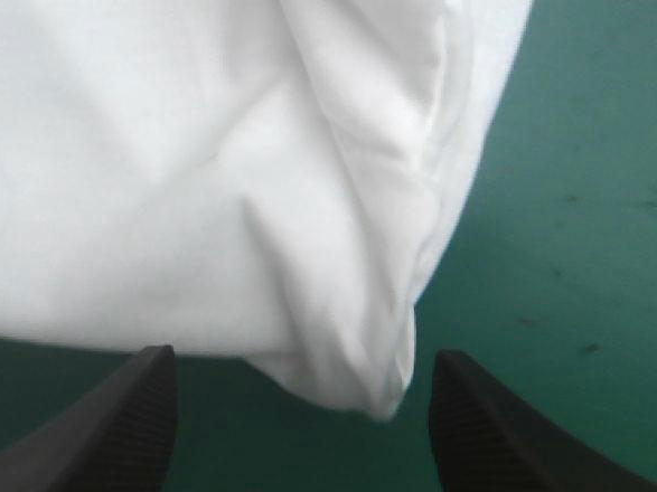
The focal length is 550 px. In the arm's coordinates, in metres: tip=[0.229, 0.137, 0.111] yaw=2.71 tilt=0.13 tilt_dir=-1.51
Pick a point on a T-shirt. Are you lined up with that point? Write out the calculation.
T-shirt: pixel (377, 380)
Spot straight below the gripper: (308, 345)
Offset right in the picture: about 0.018 m
Offset up in the picture: about -0.008 m
Picture right, in the arm's axes = (cos(yaw), sin(yaw)) = (cos(2.71), sin(2.71)) = (-0.908, 0.418)
Picture up, in the arm's axes = (-sin(yaw), cos(yaw)) = (-0.418, -0.908)
Move = offset right * picture right + offset up * picture up = 0.018 * (-0.908, 0.418) + (-0.008) * (-0.418, -0.908) = (-0.013, 0.015) m
New position = tip + move = (0.229, 0.137) + (-0.013, 0.015) = (0.216, 0.152) m
Distance to move = sqrt((-0.013)^2 + 0.015^2) = 0.01985 m
Lined up (within 0.02 m)? 0.01985 < 0.02, so yes
